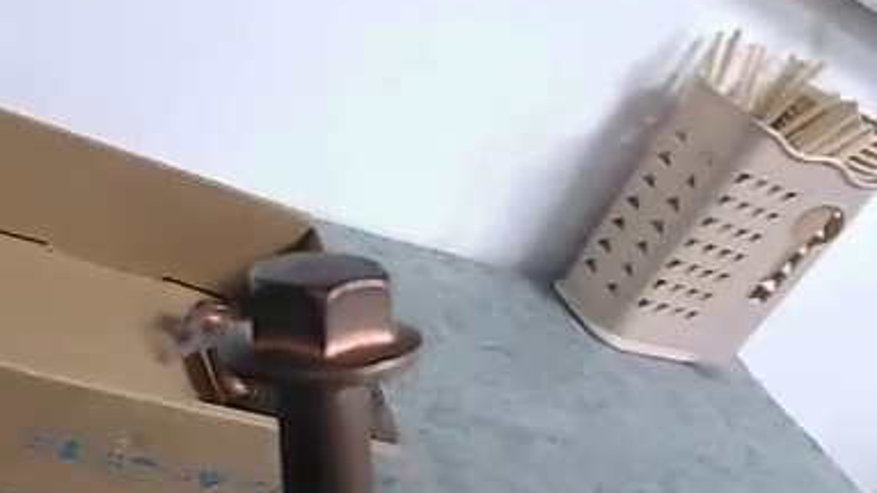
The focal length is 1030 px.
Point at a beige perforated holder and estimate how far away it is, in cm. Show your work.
Position in the image: (722, 216)
Endpoints: (640, 352), (782, 140)
Size in pixels = sqrt((782 - 640)^2 + (352 - 140)^2) = 255 px
True size ≈ 14.1 cm
Distance = focal length * true size / size in pixels = 1030 * 14.1 / 255 = 57.0 cm
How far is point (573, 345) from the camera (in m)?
0.61
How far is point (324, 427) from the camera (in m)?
0.10
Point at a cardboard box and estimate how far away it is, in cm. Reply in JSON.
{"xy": [46, 390], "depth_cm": 27.6}
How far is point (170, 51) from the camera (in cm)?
46.0
